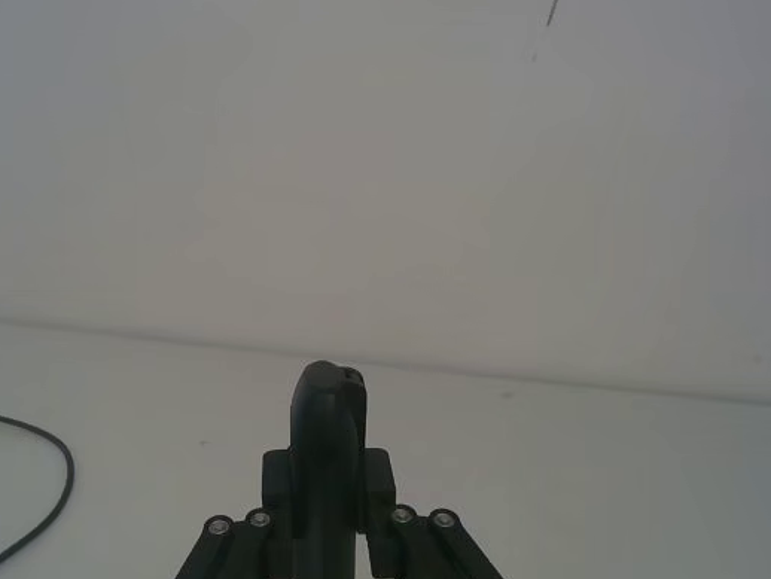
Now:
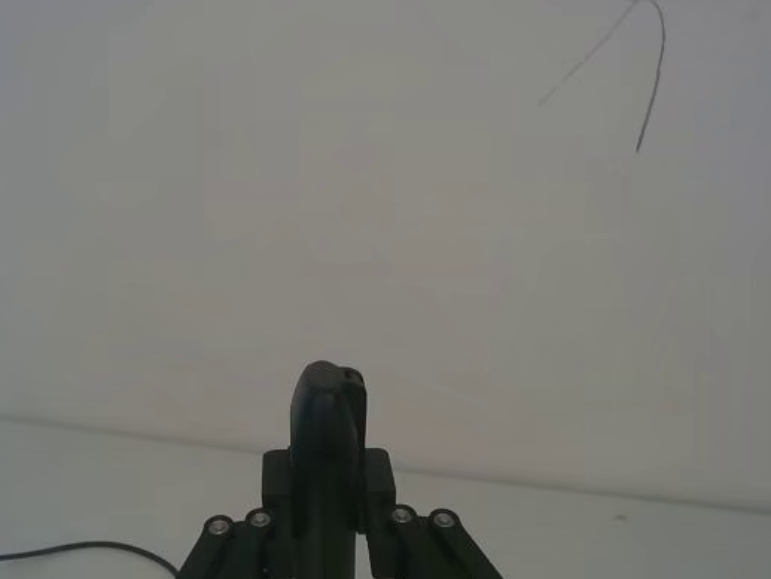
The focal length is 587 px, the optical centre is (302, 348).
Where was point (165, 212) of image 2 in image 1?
[51, 59]
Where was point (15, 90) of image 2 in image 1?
out of view
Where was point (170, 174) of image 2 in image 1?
[55, 13]
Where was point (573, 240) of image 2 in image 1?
[481, 113]
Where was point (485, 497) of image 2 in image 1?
[383, 378]
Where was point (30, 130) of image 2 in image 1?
out of view
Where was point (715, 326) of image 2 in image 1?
[604, 210]
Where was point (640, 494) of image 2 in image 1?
[526, 377]
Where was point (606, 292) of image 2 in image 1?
[509, 171]
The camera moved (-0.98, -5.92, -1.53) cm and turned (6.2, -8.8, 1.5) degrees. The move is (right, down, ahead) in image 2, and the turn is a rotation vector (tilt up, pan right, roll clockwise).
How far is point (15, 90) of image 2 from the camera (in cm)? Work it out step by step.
Match in image 1: out of view, so can't triangulate
Depth: about 59.8 cm
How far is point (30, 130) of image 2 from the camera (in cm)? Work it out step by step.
Match in image 1: out of view, so can't triangulate
Depth: about 60.9 cm
